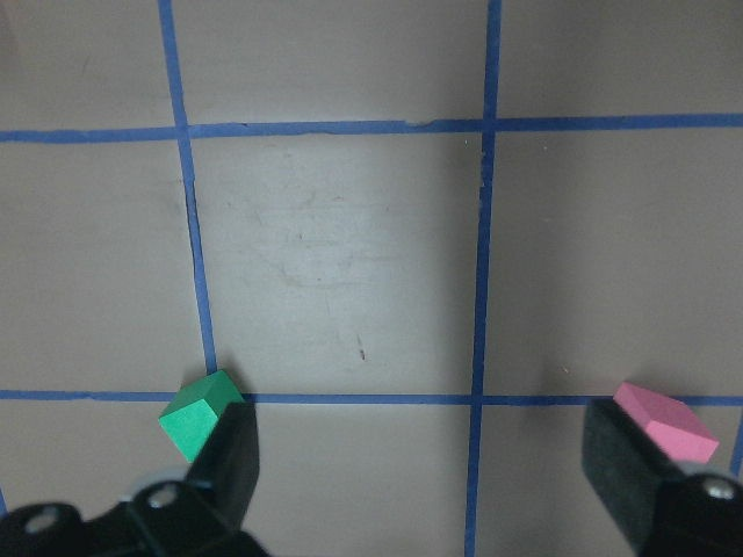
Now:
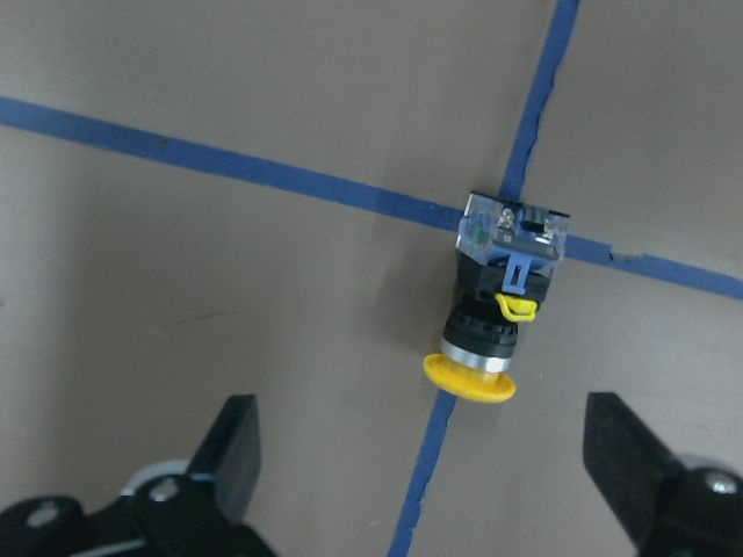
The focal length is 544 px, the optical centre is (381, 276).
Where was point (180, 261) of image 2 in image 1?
[637, 178]
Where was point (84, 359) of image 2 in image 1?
[591, 239]
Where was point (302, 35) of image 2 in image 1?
[692, 45]
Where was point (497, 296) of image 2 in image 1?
out of view
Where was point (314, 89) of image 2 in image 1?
[701, 71]
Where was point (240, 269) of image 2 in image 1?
[668, 175]
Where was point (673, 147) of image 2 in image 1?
out of view
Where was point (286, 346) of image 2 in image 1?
[695, 212]
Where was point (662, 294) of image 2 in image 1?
out of view
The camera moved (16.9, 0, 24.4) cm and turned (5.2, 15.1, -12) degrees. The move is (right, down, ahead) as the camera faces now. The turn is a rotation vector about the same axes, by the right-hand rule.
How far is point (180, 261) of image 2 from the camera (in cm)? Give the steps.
Same point in image 1: (637, 178)
Lens distortion: small
With the camera's turn undone = (637, 178) rotated by (-5.2, -15.1, 12) degrees = (486, 270)
Disparity in x = 486 − 180 = 306 px
Pixels from centre = 486 − 381 = 105 px
Depth = (focal length × move right − pixels from centre × move ahead) ÷ disparity = (544 × 16.9 − 105 × 24.4) ÷ 306 = (9193.6 − 2562) ÷ 306 = 6631.6 ÷ 306 = 21.7 cm
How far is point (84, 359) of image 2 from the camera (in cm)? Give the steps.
Same point in image 1: (591, 239)
Lens distortion: small
With the camera's turn undone = (591, 239) rotated by (-5.2, -15.1, 12) degrees = (437, 316)
Disparity in x = 437 − 84 = 353 px
Pixels from centre = 437 − 381 = 56 px
Depth = (focal length × move right − pixels from centre × move ahead) ÷ disparity = (544 × 16.9 − 56 × 24.4) ÷ 353 = (9193.6 − 1366.4) ÷ 353 = 7827.2 ÷ 353 = 22.2 cm
